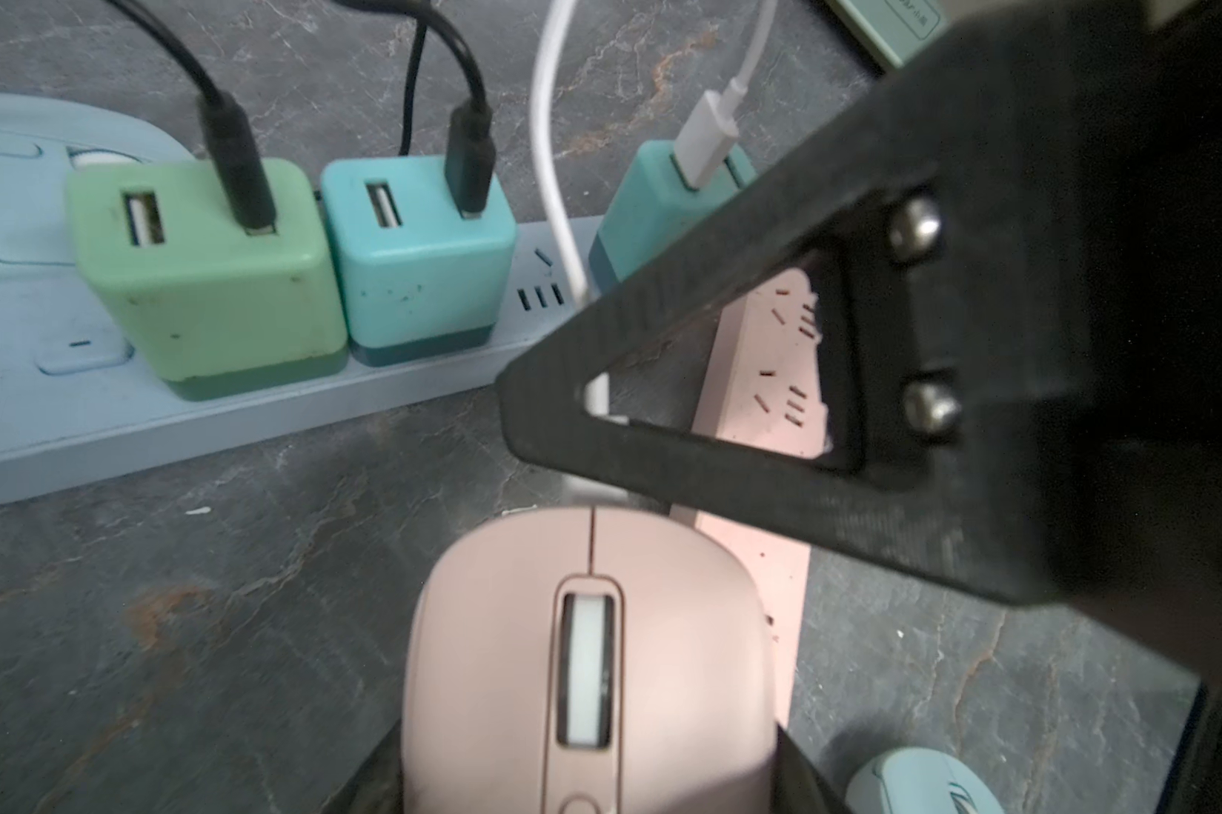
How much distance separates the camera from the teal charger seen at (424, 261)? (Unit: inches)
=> 4 inches.
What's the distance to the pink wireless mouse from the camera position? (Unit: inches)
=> 3 inches.
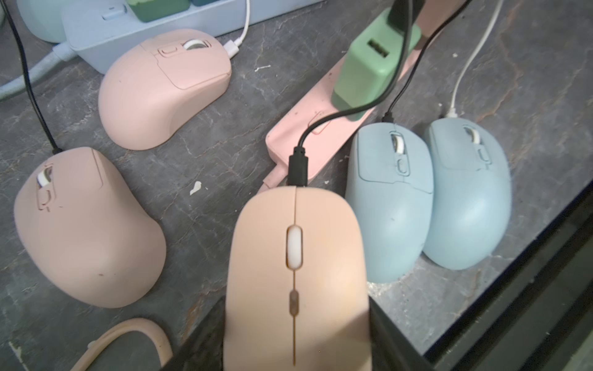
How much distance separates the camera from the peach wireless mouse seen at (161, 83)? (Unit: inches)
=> 6 inches.
